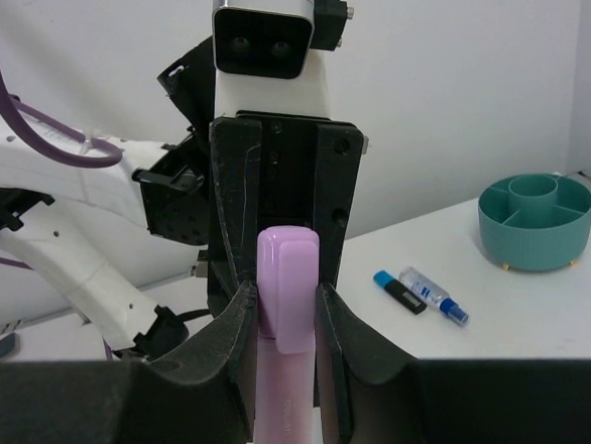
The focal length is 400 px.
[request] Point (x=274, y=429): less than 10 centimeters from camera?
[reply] No.
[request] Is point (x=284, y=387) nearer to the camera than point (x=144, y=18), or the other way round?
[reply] That would be point (x=284, y=387).
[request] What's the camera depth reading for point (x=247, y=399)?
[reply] Maybe 9.5 centimeters.
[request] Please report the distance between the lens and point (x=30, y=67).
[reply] That's 66.3 centimeters.
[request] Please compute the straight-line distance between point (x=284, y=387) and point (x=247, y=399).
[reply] 5.1 centimeters
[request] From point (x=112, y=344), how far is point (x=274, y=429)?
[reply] Straight line: 41.5 centimeters.
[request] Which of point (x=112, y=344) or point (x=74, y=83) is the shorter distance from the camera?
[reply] Point (x=112, y=344), it seems.
